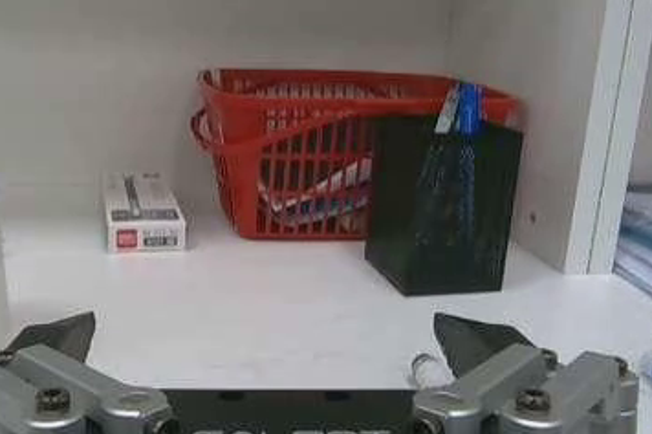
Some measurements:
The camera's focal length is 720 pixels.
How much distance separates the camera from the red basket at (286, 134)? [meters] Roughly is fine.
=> Around 0.51m
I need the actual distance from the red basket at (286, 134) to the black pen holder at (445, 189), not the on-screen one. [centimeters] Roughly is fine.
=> Around 12cm
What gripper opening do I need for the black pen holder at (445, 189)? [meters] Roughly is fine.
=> Around 0.09m
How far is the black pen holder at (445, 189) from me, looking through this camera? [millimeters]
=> Around 456mm
